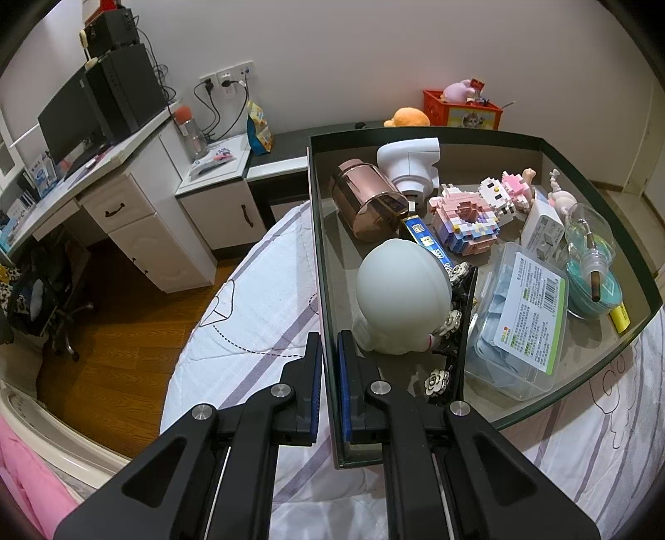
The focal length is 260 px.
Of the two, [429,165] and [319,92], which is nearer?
[429,165]

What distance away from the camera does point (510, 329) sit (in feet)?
0.347

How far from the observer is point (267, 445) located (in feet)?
0.176

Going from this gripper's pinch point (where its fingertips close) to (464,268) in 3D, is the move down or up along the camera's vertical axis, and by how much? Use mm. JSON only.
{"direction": "up", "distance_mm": 37}

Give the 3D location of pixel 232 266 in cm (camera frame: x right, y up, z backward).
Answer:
(-44.1, 3.5, -114.7)

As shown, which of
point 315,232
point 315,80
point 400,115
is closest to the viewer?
point 315,232

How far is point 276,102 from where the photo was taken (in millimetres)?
923

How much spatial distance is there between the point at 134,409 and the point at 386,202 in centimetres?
124.8

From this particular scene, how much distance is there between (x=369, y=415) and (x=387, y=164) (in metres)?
0.185

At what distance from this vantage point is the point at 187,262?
3.086 ft

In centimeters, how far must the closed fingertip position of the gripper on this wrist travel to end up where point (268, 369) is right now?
4.5

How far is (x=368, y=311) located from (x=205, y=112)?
121.1 centimetres

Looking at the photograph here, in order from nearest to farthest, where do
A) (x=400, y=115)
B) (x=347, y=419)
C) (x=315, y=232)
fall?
(x=347, y=419) → (x=315, y=232) → (x=400, y=115)

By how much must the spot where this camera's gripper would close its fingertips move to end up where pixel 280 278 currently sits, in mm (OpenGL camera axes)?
(-33, 31, -56)

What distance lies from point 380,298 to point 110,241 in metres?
2.176

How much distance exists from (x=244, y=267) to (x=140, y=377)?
1.121 m

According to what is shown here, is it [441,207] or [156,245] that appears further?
[156,245]

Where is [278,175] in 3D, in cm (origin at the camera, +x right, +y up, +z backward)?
(-16.7, 34.5, -84.6)

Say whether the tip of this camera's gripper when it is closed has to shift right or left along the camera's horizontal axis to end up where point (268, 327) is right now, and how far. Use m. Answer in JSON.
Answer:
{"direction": "left", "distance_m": 0.038}

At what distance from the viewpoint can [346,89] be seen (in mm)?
898

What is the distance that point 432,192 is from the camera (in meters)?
0.192

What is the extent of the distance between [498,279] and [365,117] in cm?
114.8

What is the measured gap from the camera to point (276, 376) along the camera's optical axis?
0.143 metres

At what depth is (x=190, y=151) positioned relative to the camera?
0.920m

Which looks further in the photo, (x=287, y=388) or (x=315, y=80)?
(x=315, y=80)

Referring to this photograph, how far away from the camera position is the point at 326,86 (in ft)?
2.889

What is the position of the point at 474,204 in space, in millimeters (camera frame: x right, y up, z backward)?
(113, 53, -166)
